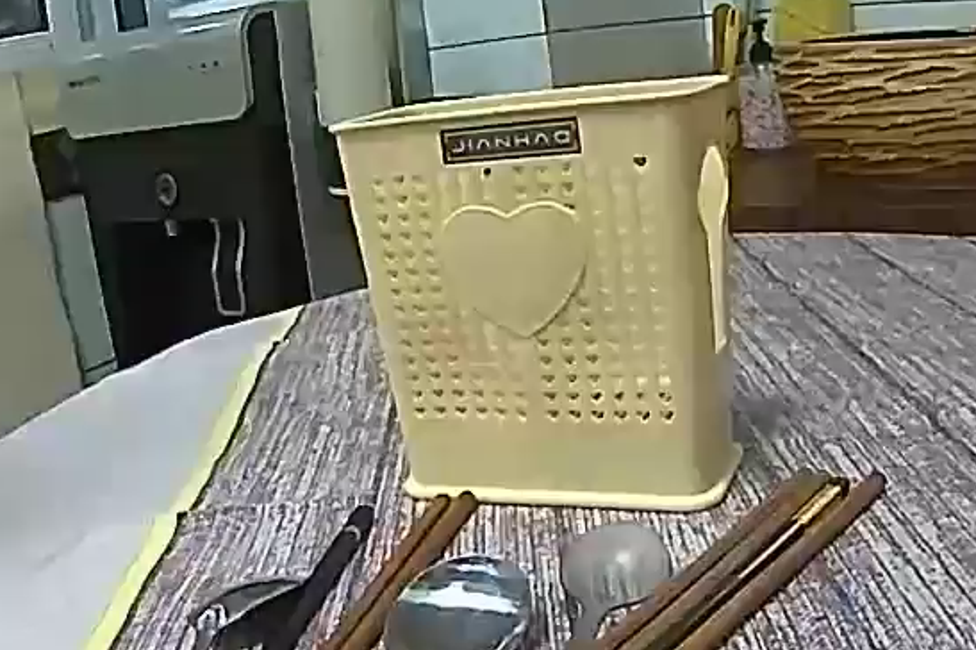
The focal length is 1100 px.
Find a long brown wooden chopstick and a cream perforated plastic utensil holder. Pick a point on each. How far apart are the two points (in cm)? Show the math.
Long brown wooden chopstick: pixel (821, 524), depth ≈ 37.5 cm
Cream perforated plastic utensil holder: pixel (545, 241), depth ≈ 38.8 cm
Offset in the image plane ≈ 13.8 cm
Depth offset = 38.8 - 37.5 = 1.3 cm
Total distance = √(offset in the image plane² + depth offset²) = √(13.8² + 1.3²) = 13.9 cm
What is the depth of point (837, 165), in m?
1.04
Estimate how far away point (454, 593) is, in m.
0.32
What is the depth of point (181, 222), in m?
1.14
